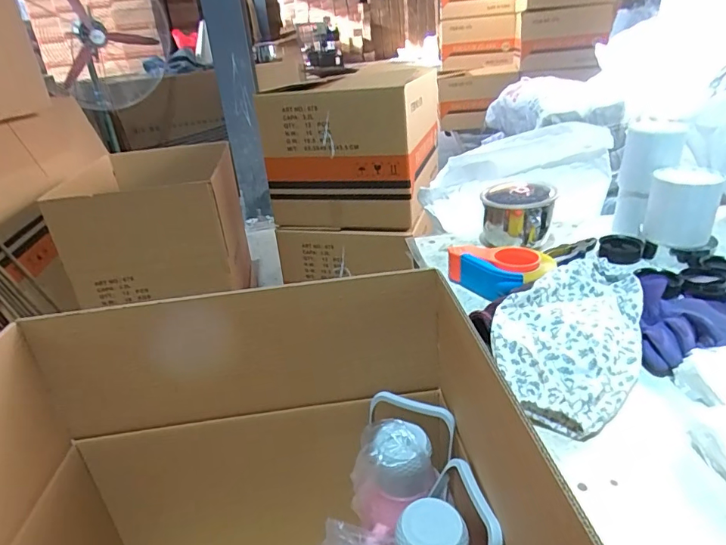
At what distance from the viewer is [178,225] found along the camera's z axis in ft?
4.749

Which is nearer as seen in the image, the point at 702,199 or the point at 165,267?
the point at 702,199

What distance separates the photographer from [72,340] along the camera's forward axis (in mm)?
763

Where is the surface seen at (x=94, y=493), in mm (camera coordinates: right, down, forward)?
(-487, 401, 857)

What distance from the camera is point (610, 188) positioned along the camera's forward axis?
112.1 cm

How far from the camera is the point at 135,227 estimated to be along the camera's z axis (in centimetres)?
147.7

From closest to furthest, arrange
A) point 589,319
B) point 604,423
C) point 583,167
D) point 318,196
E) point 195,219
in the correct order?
point 604,423
point 589,319
point 583,167
point 195,219
point 318,196

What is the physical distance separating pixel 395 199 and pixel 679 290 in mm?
923

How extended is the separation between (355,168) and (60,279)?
1053 millimetres

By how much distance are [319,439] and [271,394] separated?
13.6cm

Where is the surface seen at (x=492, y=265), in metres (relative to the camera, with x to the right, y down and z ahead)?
(0.214, -0.011, 0.788)

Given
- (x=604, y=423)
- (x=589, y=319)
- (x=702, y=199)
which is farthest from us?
(x=702, y=199)

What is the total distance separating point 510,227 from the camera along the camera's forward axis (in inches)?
38.29

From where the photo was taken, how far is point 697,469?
479 mm

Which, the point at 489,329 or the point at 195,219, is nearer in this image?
the point at 489,329

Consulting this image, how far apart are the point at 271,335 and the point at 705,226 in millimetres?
772

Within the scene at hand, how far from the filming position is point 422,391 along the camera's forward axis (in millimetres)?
871

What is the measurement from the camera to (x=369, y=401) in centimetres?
86.6

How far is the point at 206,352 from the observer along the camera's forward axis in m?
0.804

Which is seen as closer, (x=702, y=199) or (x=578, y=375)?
(x=578, y=375)

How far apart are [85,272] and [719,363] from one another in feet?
5.489

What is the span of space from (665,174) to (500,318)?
0.459m

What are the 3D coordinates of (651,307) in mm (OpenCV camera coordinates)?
(420, 51, 699)
